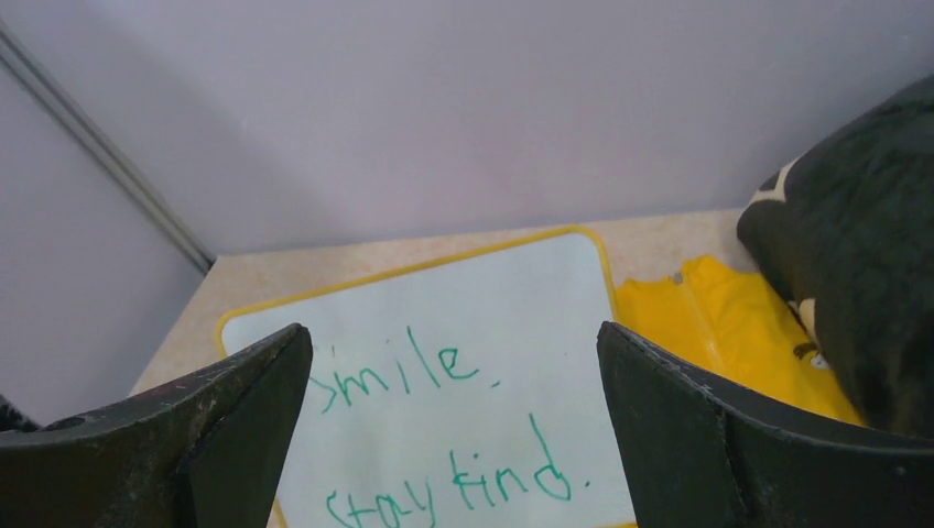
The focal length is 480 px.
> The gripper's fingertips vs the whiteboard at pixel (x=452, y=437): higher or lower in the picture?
Higher.
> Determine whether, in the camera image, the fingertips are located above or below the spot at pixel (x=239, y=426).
Above.
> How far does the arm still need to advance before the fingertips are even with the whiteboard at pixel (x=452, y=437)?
Approx. 3.0 in.
